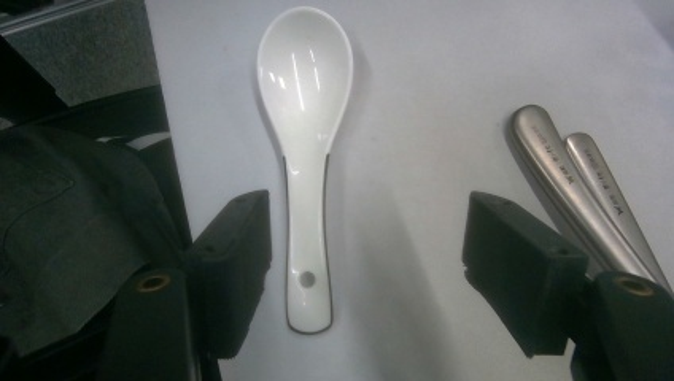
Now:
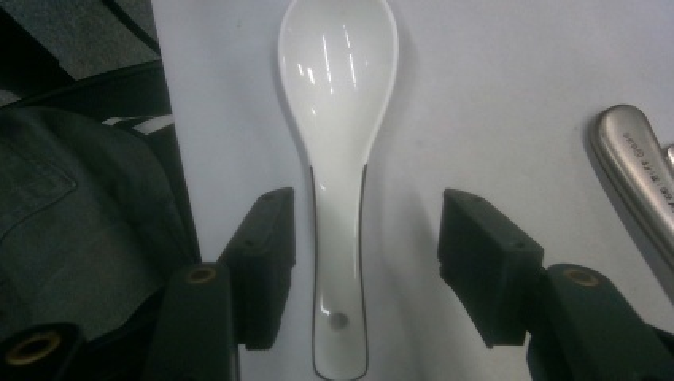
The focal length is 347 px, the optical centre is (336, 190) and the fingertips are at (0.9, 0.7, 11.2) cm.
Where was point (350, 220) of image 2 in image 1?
[316, 197]
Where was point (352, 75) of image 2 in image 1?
[316, 83]
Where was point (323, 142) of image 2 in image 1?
[293, 135]
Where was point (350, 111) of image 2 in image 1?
[315, 111]
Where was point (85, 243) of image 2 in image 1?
[80, 228]
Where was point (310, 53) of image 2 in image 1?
[282, 65]
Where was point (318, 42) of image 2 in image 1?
[288, 57]
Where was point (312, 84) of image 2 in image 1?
[283, 89]
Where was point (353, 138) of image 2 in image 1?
[318, 133]
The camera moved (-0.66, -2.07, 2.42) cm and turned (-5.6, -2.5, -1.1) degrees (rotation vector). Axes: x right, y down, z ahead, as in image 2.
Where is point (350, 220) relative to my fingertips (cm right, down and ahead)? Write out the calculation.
In image 1: (316, 197)
Lens distortion: small
With the camera's turn undone = (316, 197) rotated by (5.6, 2.5, 1.1) degrees = (331, 163)
Shift in y = 163 - 220 = -57 px
Pixels from centre = 163 - 190 = -27 px
Depth = (focal length × move down - pixels from centre × move ahead) / shift = (347 × (-2.07) - (-27) × 2.42) / (-57) = (-718.29 - (-65.34)) / (-57) = -652.95 / (-57) = 11.5 cm
Right of the camera = (x - centre x) × depth / focal length = (350 - 336) × 11.5 / 347 = 0.5 cm
Down from the camera = (y - centre y) × depth / focal length = (220 - 190) × 11.5 / 347 = 1.0 cm
From the fingertips = (right, down, depth) - fingertips = (0.5, 1.0, 11.5) - (0.9, 0.7, 11.2) = (-0.4, 0.3, 0.3) cm
Between the fingers? yes
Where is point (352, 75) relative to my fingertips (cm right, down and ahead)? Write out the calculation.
In image 1: (316, 83)
Lens distortion: small
With the camera's turn undone = (316, 83) rotated by (5.6, 2.5, 1.1) degrees = (333, 45)
Shift in y = 45 - 75 = -30 px
Pixels from centre = 45 - 190 = -145 px
Depth = (focal length × move down - pixels from centre × move ahead) / shift = (347 × (-2.07) - (-145) × 2.42) / (-30) = (-718.29 - (-350.9)) / (-30) = -367.39 / (-30) = 12.2 cm
Right of the camera = (x - centre x) × depth / focal length = (352 - 336) × 12.2 / 347 = 0.6 cm
Down from the camera = (y - centre y) × depth / focal length = (75 - 190) × 12.2 / 347 = -4.0 cm
From the fingertips = (right, down, depth) - fingertips = (0.6, -4.0, 12.2) - (0.9, 0.7, 11.2) = (-0.3, -4.7, 1.0) cm
Between the fingers? no
